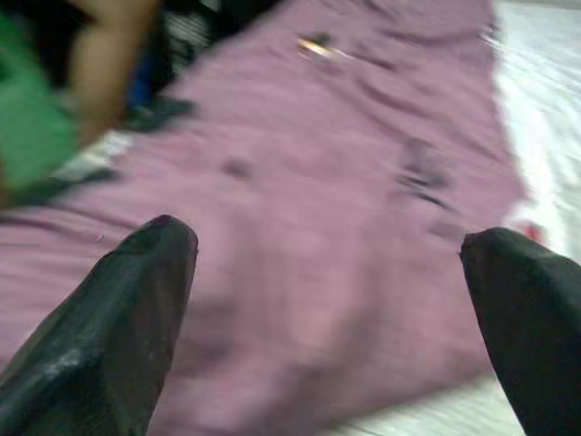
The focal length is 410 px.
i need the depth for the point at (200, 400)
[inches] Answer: 6.6 inches or so.
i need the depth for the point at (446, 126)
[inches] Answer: 17.0 inches or so.
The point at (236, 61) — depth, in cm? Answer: 60.0 centimeters from the camera.
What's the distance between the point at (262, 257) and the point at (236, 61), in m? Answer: That's roughly 0.476 meters.
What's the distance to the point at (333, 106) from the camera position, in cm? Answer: Estimated at 48.8 centimeters.
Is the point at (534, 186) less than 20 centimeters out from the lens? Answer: No
